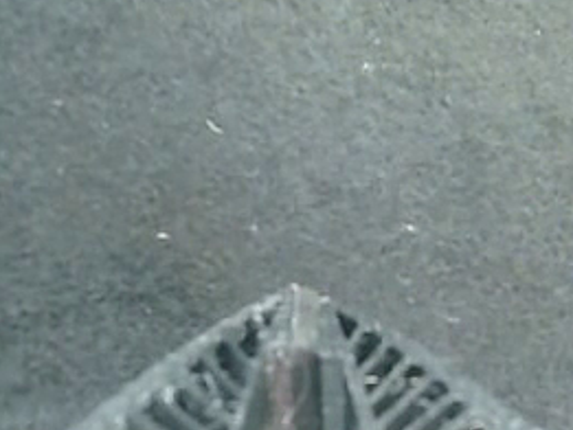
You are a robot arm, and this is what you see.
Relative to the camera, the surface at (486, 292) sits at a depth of 6 inches.
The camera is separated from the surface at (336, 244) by 6 inches.
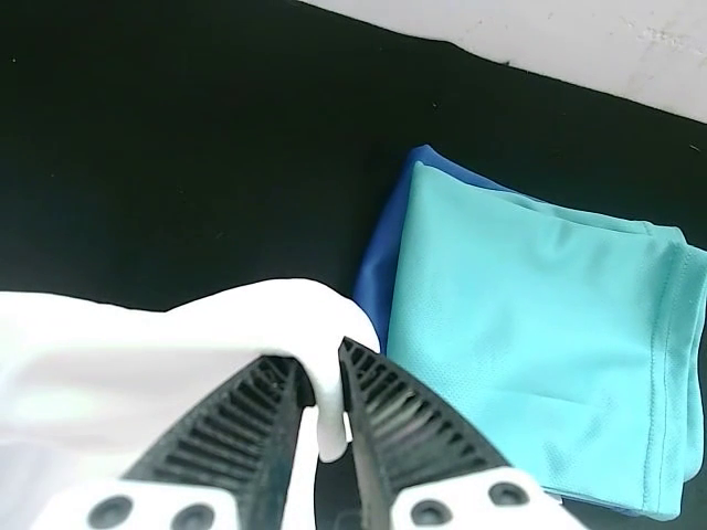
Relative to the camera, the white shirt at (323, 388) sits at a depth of 5 inches.
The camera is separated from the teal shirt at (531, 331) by 10 inches.
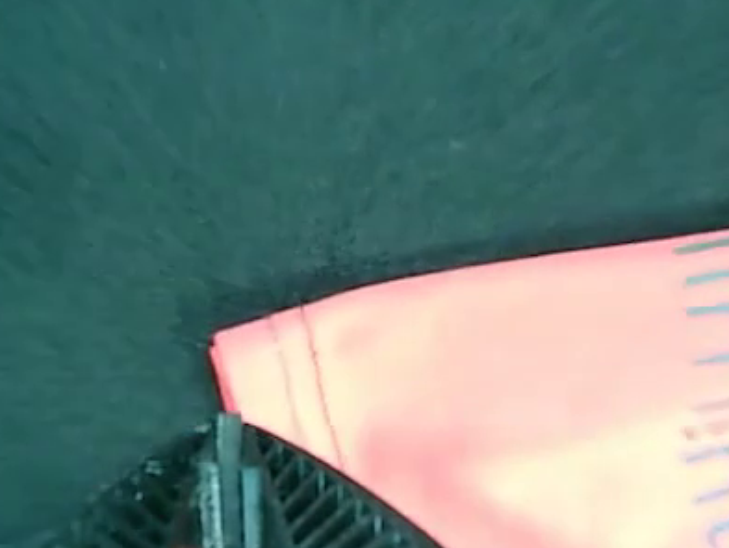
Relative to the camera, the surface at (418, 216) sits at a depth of 7 inches.
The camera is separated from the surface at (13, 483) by 8 inches.
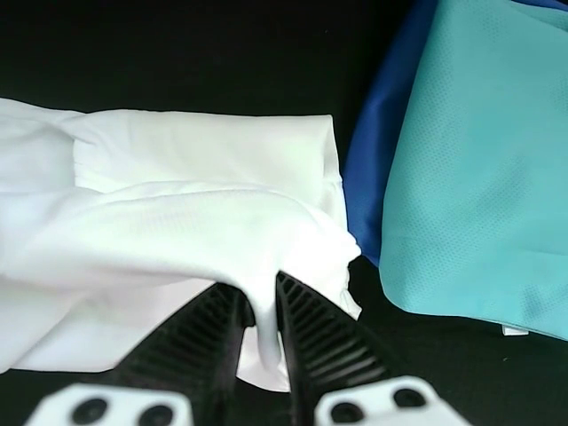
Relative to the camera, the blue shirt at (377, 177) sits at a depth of 8 inches.
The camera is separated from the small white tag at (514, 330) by 8 inches.
